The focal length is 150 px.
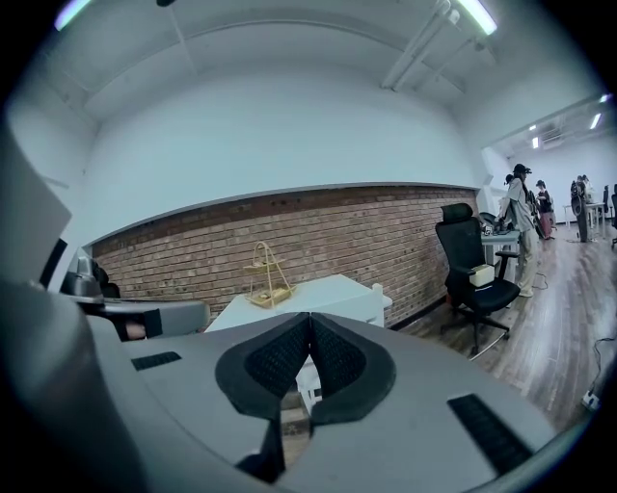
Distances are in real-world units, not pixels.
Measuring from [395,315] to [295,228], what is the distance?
4.176 feet

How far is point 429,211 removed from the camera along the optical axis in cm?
135.6

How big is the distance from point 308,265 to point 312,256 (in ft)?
0.25

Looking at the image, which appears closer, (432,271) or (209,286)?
(209,286)

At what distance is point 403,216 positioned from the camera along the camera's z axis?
127.6 centimetres

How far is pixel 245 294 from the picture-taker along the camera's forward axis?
997 millimetres

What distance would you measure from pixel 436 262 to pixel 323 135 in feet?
5.76

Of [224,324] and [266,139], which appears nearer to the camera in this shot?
[224,324]

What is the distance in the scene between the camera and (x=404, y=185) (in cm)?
120.4

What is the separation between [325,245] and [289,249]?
0.910 ft

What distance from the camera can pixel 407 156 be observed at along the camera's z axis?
3.829ft

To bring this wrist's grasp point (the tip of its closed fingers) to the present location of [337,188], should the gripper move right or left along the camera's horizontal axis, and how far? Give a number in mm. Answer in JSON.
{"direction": "right", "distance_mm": 240}

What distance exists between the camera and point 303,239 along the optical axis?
1.10m

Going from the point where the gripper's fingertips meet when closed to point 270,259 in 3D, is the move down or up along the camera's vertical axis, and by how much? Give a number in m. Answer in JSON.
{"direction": "down", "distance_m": 0.070}

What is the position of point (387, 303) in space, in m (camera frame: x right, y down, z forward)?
(0.317, 0.252, 0.534)

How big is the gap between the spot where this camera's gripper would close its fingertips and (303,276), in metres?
1.00

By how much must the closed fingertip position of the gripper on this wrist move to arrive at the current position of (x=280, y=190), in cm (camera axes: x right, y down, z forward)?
(-19.8, -41.5, 85.6)

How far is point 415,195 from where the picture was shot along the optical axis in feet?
4.34

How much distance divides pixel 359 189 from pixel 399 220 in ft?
1.66

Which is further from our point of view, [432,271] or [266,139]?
[432,271]

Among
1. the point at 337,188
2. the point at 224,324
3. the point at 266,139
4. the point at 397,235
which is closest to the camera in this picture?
the point at 224,324

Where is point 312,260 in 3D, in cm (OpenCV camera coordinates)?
(2.3, 13.6, 110.5)

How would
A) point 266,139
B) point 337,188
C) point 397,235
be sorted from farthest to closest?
point 397,235
point 337,188
point 266,139

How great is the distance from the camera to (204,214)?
970mm

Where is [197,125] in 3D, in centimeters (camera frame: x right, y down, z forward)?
(-91.5, -95.3, 81.2)

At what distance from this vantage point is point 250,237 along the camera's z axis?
40.53 inches

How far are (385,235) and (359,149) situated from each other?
778 mm
